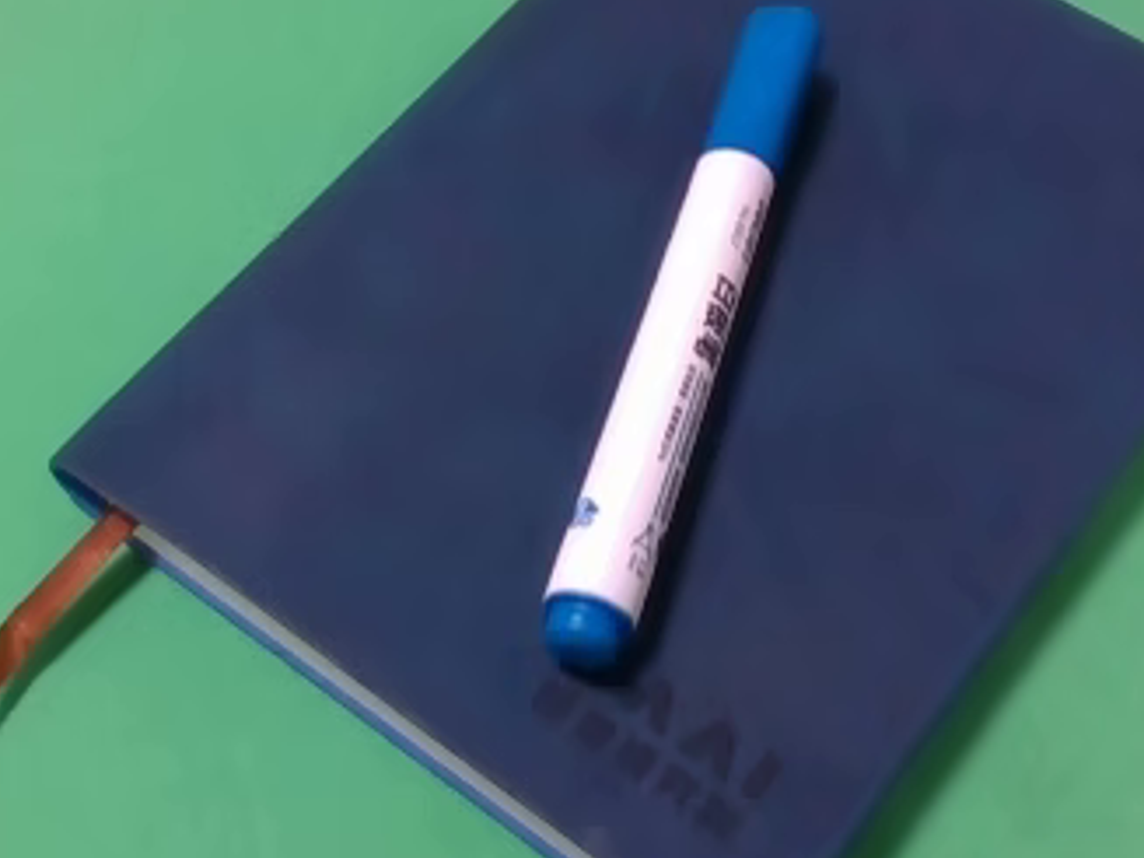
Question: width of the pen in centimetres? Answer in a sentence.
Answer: The pen is roughly 1.7 cm across.

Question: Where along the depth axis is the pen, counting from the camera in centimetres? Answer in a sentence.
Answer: Relative to the camera, the pen sits at a depth of 38.3 cm.

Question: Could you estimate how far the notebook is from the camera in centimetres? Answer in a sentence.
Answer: The distance from the camera to the notebook is 40.2 cm.

